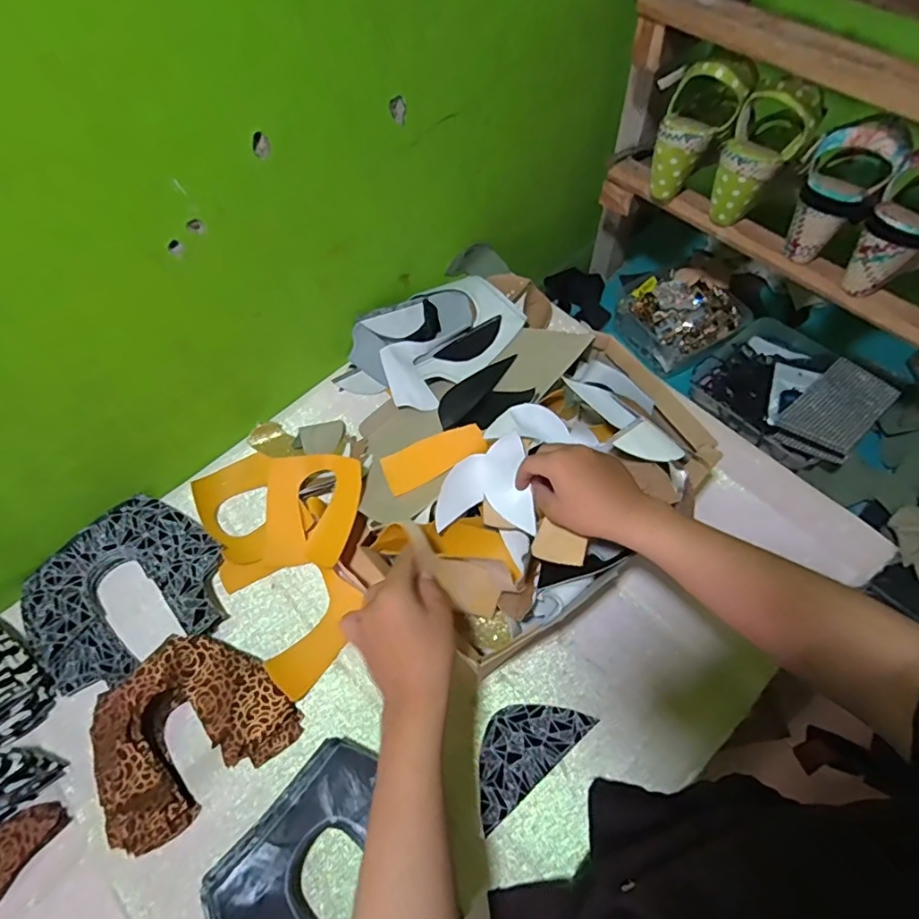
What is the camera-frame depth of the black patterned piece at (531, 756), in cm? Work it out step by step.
Edge pixels: (596, 719), (485, 836)
True size across the view ≈ 15.3 cm
Size in pixels = sqrt((596 - 485)^2 + (836 - 719)^2) = 161 px
Focal length ≈ 540 px
Distance from the camera = focal length * true size / size in pixels = 540 * 15.3 / 161 = 51.3 cm
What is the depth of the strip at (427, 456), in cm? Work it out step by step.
Edge pixels: (385, 480), (483, 434)
True size across the view ≈ 10.9 cm
Size in pixels = sqrt((483 - 385)^2 + (480 - 434)^2) = 108 px
Distance from the camera = focal length * true size / size in pixels = 540 * 10.9 / 108 = 54.5 cm
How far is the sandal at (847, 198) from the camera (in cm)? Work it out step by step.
Edge pixels: (887, 115), (786, 257)
True size across the view ≈ 18.5 cm
Size in pixels = sqrt((887 - 786)^2 + (257 - 115)^2) = 174 px
Distance from the camera = focal length * true size / size in pixels = 540 * 18.5 / 174 = 57.4 cm
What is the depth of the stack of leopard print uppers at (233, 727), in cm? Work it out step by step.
Edge pixels: (108, 843), (290, 699)
True size across the view ≈ 21.7 cm
Size in pixels = sqrt((290 - 108)^2 + (843 - 699)^2) = 232 px
Distance from the camera = focal length * true size / size in pixels = 540 * 21.7 / 232 = 50.5 cm
